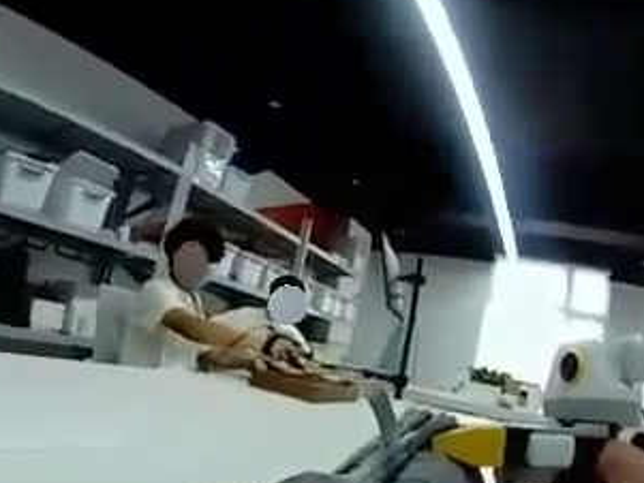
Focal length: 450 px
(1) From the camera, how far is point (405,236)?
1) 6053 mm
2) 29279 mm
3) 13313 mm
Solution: 1)
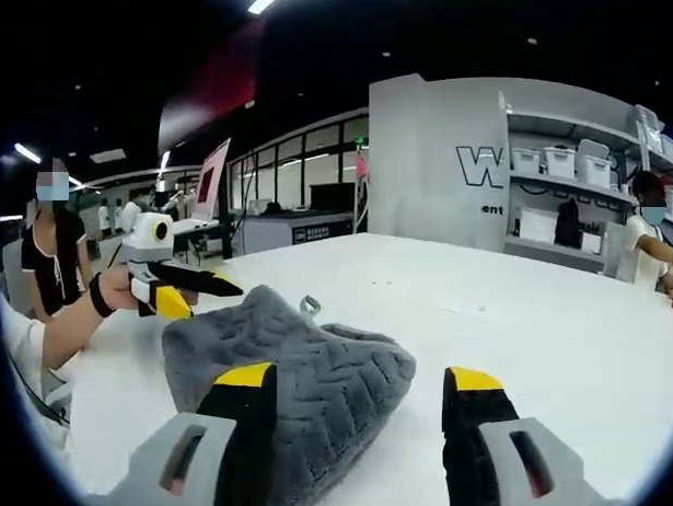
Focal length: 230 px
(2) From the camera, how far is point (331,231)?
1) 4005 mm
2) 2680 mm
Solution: 2)
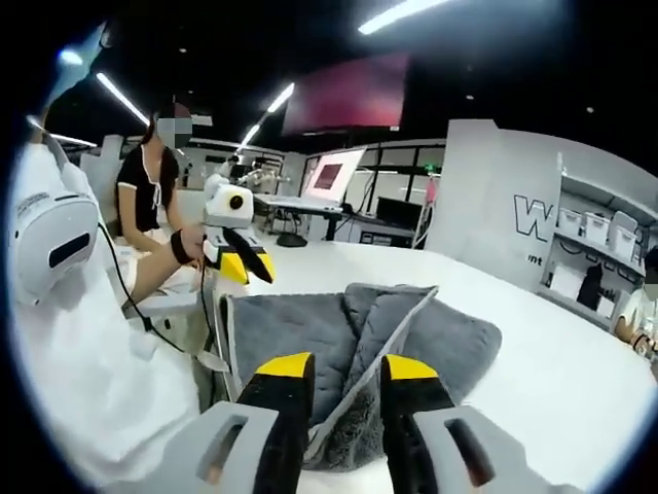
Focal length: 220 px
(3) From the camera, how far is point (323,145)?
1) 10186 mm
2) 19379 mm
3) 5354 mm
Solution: 3)
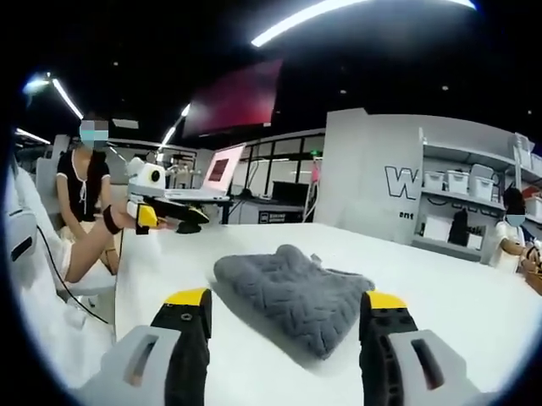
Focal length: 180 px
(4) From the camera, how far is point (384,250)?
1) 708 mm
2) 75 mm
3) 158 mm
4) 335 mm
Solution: 1)
